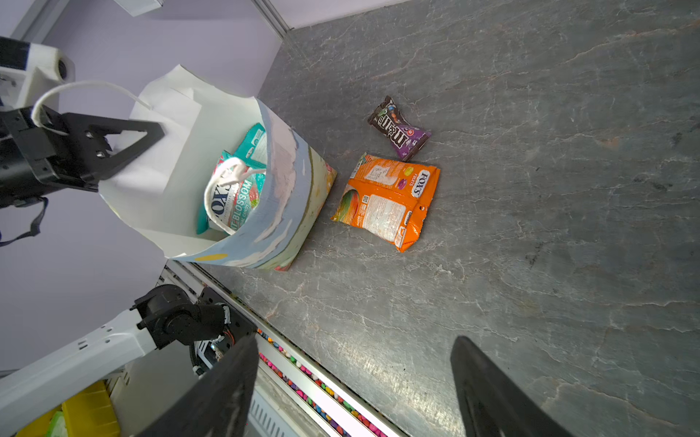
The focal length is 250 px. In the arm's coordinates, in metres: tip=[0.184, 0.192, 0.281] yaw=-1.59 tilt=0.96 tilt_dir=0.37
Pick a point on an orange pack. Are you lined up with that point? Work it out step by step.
Orange pack: at (386, 197)
Going straight down, the gripper lands at: (453, 333)
Gap right in the picture: about -0.067 m
Gap up in the picture: about 0.180 m
Picture right, in the arm's axes = (cos(yaw), sin(yaw)) = (cos(-1.59), sin(-1.59)) = (-0.019, -1.000)
Picture up, in the arm's axes = (-sin(yaw), cos(yaw)) = (1.000, -0.019)
Move = gap right * picture right + gap up * picture up = -0.067 * (-0.019, -1.000) + 0.180 * (1.000, -0.019) = (0.181, 0.064) m
Goal = tip + move = (0.184, 0.192) + (0.181, 0.064) = (0.365, 0.256) m
Length of the move = sqrt(0.181^2 + 0.064^2) = 0.192 m
Lined up (within 0.02 m)? 0.192 >= 0.02, so no
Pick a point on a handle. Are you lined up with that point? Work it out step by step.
Handle: at (237, 169)
Going straight down, the gripper lands at: (453, 333)
Gap right in the picture: about -0.234 m
Gap up in the picture: about 0.194 m
Picture right, in the arm's axes = (cos(yaw), sin(yaw)) = (cos(-1.59), sin(-1.59)) = (-0.019, -1.000)
Picture up, in the arm's axes = (-sin(yaw), cos(yaw)) = (1.000, -0.019)
Move = gap right * picture right + gap up * picture up = -0.234 * (-0.019, -1.000) + 0.194 * (1.000, -0.019) = (0.198, 0.230) m
Goal = tip + move = (0.184, 0.192) + (0.198, 0.230) = (0.382, 0.422) m
Length of the move = sqrt(0.198^2 + 0.230^2) = 0.303 m
Lined up (within 0.02 m)? 0.303 >= 0.02, so no
